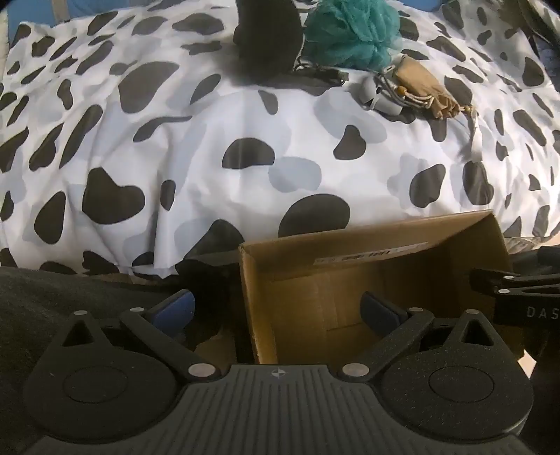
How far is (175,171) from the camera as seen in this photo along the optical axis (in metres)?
0.211

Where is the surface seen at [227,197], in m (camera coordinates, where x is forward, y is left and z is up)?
(0.231, 0.046, 0.033)

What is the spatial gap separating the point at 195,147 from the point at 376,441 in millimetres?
232

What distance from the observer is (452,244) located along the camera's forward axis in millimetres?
264

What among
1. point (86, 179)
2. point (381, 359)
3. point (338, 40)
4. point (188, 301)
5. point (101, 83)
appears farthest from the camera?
point (101, 83)

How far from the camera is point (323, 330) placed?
0.916 ft

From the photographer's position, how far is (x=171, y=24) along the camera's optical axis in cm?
29.7

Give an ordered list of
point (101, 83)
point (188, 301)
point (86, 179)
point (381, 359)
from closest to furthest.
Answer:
point (381, 359), point (188, 301), point (86, 179), point (101, 83)

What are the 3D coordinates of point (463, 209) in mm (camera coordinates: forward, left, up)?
(270, -235, 30)

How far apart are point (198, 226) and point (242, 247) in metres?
0.074

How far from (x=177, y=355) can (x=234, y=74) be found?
0.295 meters

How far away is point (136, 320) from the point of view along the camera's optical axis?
8.3cm

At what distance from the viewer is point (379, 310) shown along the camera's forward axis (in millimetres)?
110

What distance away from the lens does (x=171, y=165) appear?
0.210 meters

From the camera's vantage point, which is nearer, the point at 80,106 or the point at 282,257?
the point at 282,257

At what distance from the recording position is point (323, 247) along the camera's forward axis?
0.695ft

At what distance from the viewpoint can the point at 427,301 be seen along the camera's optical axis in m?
0.285

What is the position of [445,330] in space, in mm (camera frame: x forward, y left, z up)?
(78, -63, -36)

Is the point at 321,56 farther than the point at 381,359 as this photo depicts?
Yes

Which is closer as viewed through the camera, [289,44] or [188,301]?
[188,301]

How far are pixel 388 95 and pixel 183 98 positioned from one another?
0.226m

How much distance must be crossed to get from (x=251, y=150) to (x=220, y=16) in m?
0.305

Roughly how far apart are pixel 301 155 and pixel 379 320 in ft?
0.572
